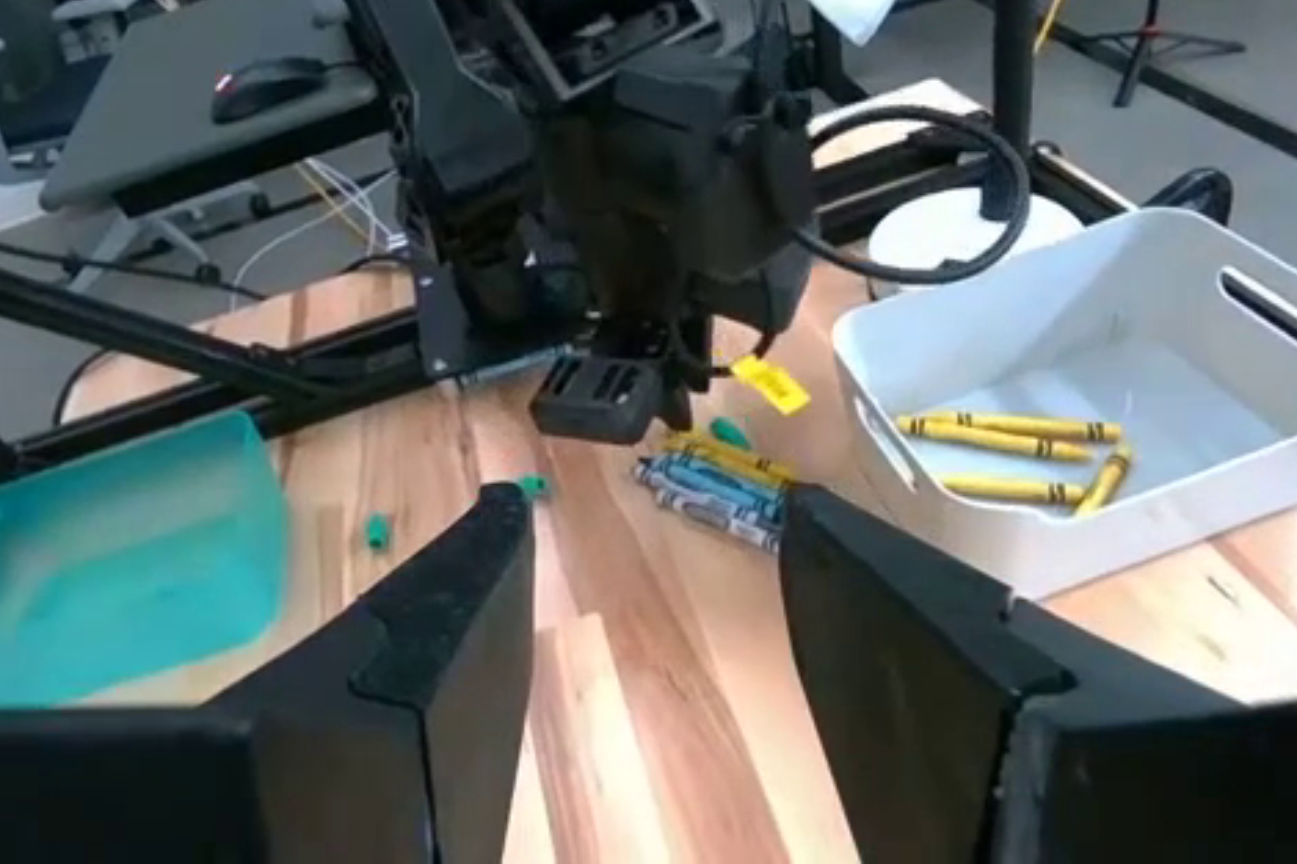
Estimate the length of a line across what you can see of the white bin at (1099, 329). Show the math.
Real span: about 15.7 cm
Edges: (1074, 238), (1181, 546)
Apparent span = sqrt((1181 - 1074)^2 + (546 - 238)^2) = 326 px
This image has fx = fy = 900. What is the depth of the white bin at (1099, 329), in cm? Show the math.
Depth = focal length * real span / apparent span = 900 * 15.7 / 326 = 43.3 cm
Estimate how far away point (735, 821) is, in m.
0.351
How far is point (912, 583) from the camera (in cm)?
7.6
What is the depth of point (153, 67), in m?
1.131
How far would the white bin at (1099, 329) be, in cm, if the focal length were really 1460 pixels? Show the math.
Depth = focal length * real span / apparent span = 1460 * 15.7 / 326 = 70.3 cm
